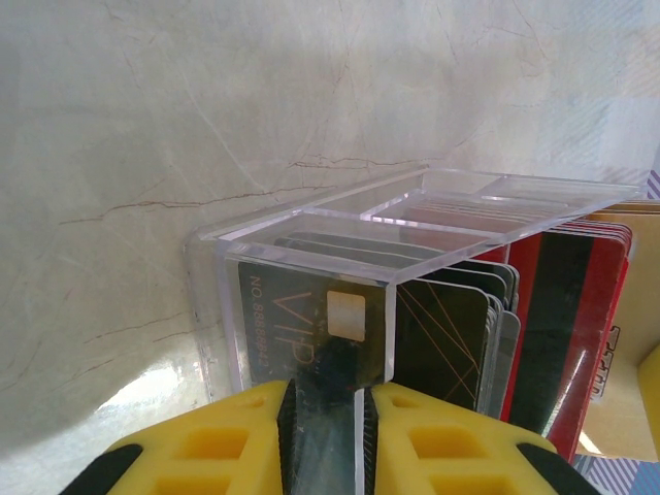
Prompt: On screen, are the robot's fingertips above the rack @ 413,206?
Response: No

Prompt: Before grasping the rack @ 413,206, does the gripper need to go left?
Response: No

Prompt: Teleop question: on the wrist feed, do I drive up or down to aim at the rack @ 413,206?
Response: Up

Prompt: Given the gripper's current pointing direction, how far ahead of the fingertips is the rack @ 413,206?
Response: ~5.3 cm

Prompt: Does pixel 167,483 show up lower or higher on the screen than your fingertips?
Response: Lower

